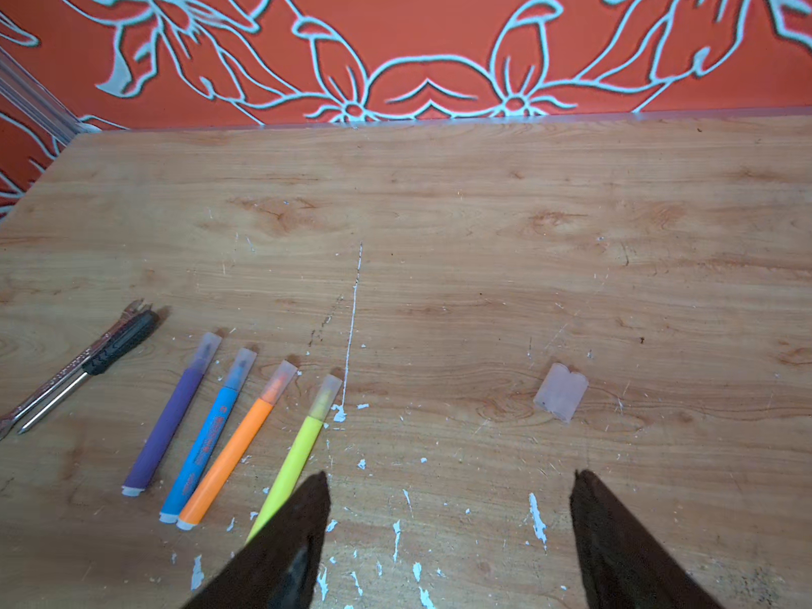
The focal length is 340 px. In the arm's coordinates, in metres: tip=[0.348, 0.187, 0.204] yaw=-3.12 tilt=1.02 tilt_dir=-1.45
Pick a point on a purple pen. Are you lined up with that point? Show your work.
Purple pen: at (167, 421)
Where the gripper would land if it went straight down: (485, 507)
Gap right in the picture ≈ -0.276 m
Gap up in the picture ≈ 0.062 m
Picture right, in the arm's axes = (cos(yaw), sin(yaw)) = (cos(-3.12), sin(-3.12)) = (-1.000, -0.022)
Picture up, in the arm's axes = (-sin(yaw), cos(yaw)) = (0.022, -1.000)
Move = gap right × picture right + gap up × picture up = -0.276 × (-1.000, -0.022) + 0.062 × (0.022, -1.000) = (0.277, -0.056) m
New position = tip + move = (0.348, 0.187) + (0.277, -0.056) = (0.625, 0.131) m
Distance to move = √(0.277² + (-0.056)²) = 0.283 m
Lined up (within 0.02 m)? 0.283 ≥ 0.02, so no
